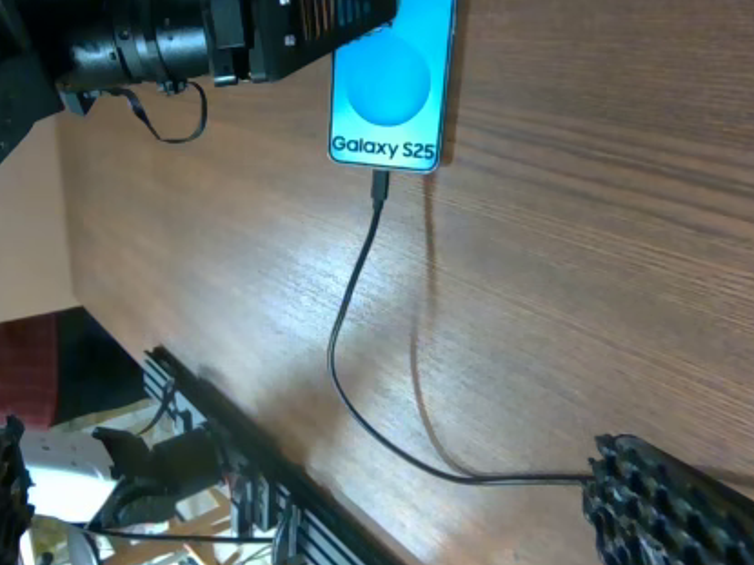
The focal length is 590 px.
The horizontal and vertical correction to target the phone is 48 millimetres to the right and 22 millimetres up.
To be level with the phone, the gripper must still advance 306 millimetres.
